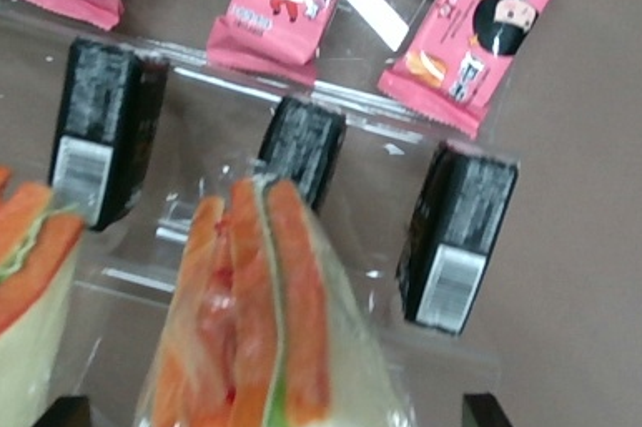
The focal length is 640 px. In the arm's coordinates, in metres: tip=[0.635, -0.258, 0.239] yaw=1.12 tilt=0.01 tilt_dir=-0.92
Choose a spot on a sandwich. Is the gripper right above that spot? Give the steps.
Sandwich: at (276, 366)
Going straight down, the gripper lands at: (283, 401)
Gap right in the image ≈ -0.001 m
Gap up in the image ≈ 0.009 m
Image right, in the arm's axes = (cos(yaw), sin(yaw)) = (cos(1.12), sin(1.12)) = (0.436, 0.900)
Image up, in the arm's axes = (-sin(yaw), cos(yaw)) = (-0.900, 0.436)
Move = gap right × image right + gap up × image up = -0.001 × (0.436, 0.900) + 0.009 × (-0.900, 0.436) = (-0.009, 0.003) m
Goal = tip + move = (0.635, -0.258) + (-0.009, 0.003) = (0.626, -0.255) m
Length of the move = √((-0.009)² + 0.003²) = 0.009 m
Lined up (within 0.02 m)? 0.009 < 0.02, so yes
